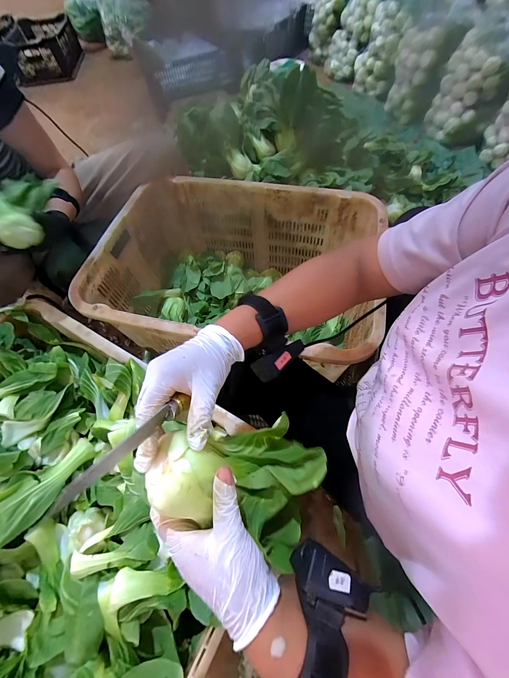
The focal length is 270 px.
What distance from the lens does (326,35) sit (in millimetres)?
1698

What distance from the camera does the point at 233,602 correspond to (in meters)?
0.21

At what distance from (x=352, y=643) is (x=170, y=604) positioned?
0.716 feet

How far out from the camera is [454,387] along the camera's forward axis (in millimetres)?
204

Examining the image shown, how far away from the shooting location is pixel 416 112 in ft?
4.38

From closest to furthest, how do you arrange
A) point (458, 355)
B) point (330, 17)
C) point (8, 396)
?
point (458, 355) < point (8, 396) < point (330, 17)

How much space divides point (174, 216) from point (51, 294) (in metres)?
0.44

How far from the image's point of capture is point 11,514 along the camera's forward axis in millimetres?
393

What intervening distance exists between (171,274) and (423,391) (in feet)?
2.82

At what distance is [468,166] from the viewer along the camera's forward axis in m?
1.25

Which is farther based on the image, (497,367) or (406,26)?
(406,26)

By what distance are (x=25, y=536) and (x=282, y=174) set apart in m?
0.94

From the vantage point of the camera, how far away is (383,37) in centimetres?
134.7

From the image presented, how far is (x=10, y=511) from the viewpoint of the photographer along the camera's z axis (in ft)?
1.30

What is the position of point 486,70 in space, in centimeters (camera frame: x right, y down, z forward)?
(96.6, -112.4, 108.2)

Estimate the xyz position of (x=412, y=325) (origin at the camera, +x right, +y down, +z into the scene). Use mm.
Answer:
(162, -15, 274)

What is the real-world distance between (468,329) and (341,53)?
2.35 meters

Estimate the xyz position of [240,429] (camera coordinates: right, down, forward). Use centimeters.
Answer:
(-2.1, 14.1, 43.3)

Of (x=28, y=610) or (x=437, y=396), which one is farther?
(x=28, y=610)

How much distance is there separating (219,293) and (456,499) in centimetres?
77.5

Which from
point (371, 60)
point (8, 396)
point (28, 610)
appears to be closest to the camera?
point (28, 610)

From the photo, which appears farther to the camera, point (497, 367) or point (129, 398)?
point (129, 398)

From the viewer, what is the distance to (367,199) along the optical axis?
26.56 inches
